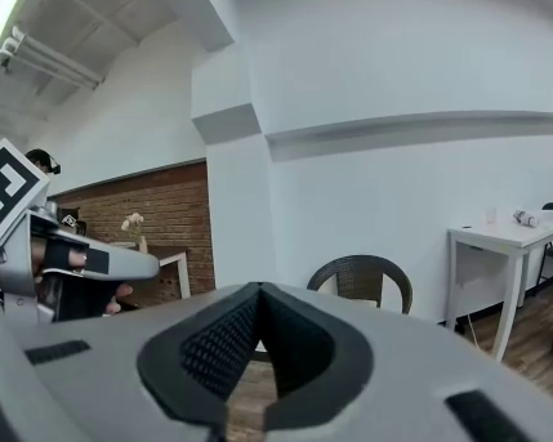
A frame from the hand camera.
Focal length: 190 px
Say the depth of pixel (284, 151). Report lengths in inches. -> About 50.9 inches.
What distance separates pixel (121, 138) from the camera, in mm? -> I'd say 1486 millimetres.
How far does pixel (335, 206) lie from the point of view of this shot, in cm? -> That's 125.1 centimetres.
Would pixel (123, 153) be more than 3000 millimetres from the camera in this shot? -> Nope
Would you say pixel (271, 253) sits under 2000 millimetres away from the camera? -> Yep
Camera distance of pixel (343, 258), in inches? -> I'd estimate 48.4 inches.
